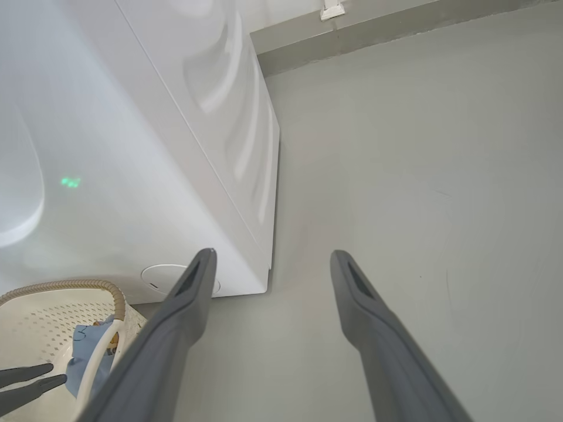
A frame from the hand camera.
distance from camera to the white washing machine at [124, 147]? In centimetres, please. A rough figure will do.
Roughly 20 cm.
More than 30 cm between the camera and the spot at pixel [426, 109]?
yes
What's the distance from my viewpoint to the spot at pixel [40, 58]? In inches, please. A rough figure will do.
That's 6 in.
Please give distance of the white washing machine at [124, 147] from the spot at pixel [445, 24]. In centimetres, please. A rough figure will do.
I get 86 cm.
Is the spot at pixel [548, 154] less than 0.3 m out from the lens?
no
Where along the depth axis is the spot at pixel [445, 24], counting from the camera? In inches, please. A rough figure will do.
About 29 in.
